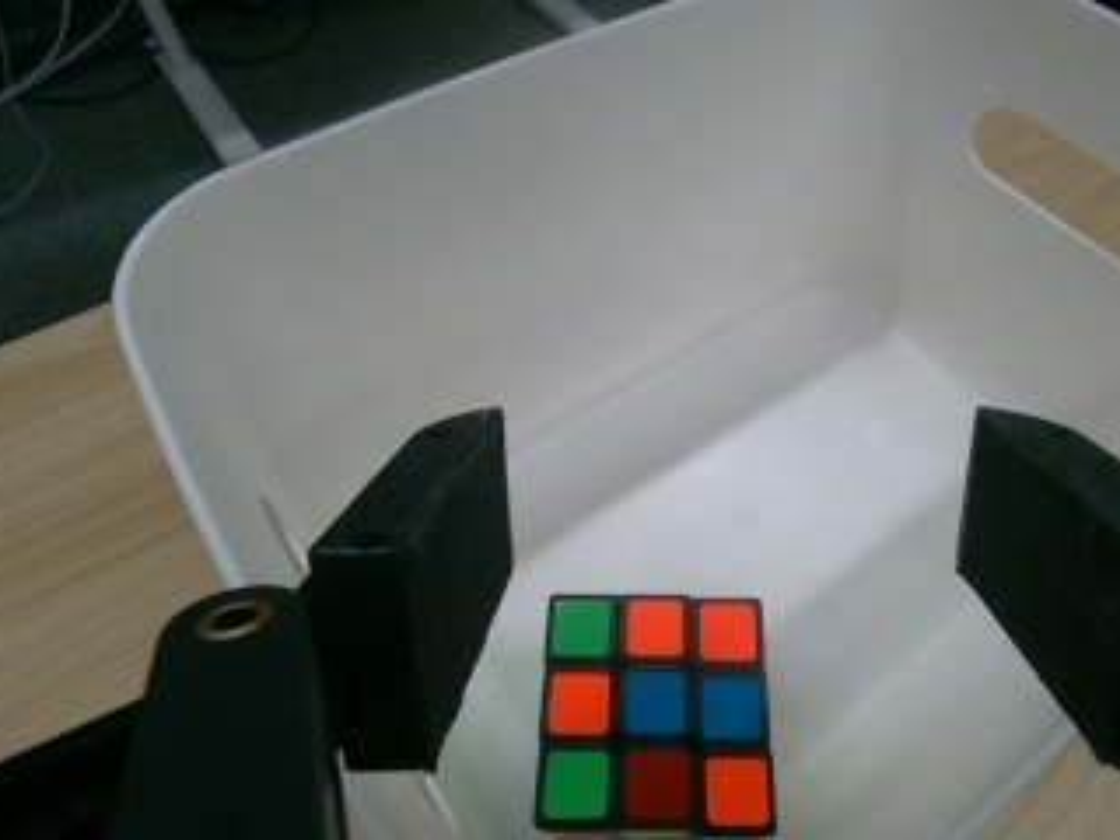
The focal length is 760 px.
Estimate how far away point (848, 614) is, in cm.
26.5
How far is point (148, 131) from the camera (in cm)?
140.5
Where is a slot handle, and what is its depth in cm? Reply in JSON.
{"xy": [1086, 194], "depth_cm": 40.6}
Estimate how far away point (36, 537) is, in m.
0.270
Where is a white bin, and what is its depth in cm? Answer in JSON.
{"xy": [621, 264], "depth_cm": 27.0}
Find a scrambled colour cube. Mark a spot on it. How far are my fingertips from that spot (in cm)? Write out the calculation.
Where the fingertips would meet: at (726, 471), depth ≈ 11.4 cm
Scrambled colour cube: at (656, 712), depth ≈ 18.6 cm
Ahead = object depth − fingertip depth = 18.6 − 11.4 = 7.2 cm
Right of the fingertips ≈ -1.1 cm
Down from the fingertips ≈ 6.4 cm
Straight-line distance = √(ahead² + right² + down²) = √(7.2² + (-1.1)² + 6.4²) = 9.7 cm
